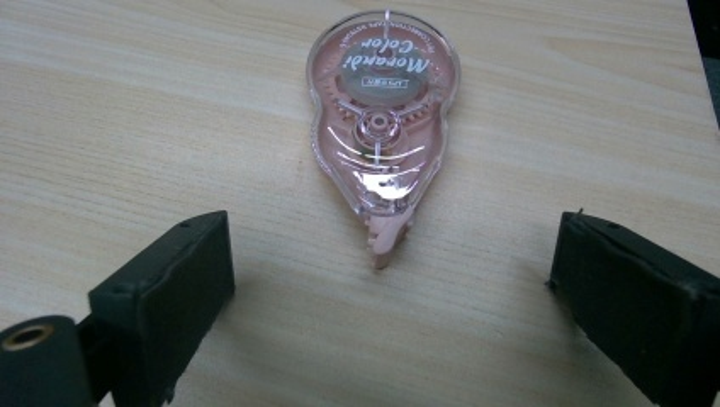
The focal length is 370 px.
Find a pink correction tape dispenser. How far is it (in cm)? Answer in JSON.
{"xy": [382, 63], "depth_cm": 11.7}
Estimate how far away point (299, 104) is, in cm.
13.2
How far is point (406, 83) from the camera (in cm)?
11.4
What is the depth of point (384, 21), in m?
0.126
